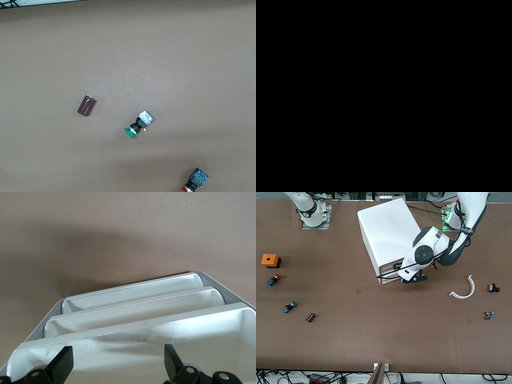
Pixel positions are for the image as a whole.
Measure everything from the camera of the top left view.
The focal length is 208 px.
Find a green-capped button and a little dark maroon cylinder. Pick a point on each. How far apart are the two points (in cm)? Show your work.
Green-capped button: pixel (138, 125), depth ≈ 55.8 cm
Little dark maroon cylinder: pixel (86, 105), depth ≈ 55.6 cm
Difference in the image plane ≈ 14.9 cm
Depth difference = 55.8 - 55.6 = 0.2 cm
Total distance = √(difference in the image plane² + depth difference²) = √(14.9² + 0.2²) = 14.9 cm
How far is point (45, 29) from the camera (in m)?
0.567
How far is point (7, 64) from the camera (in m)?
0.577
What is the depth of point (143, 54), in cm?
56.5
